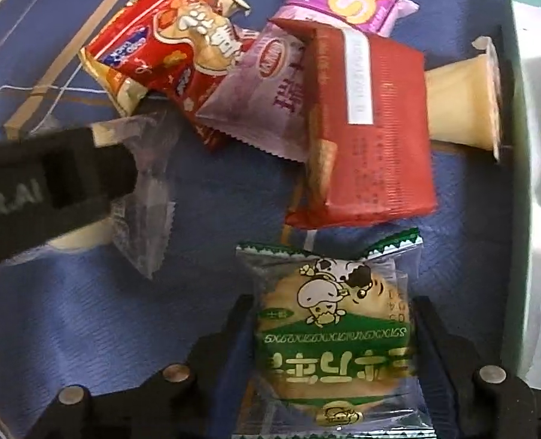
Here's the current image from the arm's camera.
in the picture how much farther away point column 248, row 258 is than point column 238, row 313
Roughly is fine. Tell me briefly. 0.02 meters.
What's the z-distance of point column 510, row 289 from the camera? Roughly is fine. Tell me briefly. About 0.11 meters from the camera.
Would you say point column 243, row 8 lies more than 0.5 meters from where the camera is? Nope.
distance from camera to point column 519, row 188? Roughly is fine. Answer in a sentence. I'd estimate 0.11 meters.
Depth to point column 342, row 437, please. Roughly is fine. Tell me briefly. About 0.09 meters.
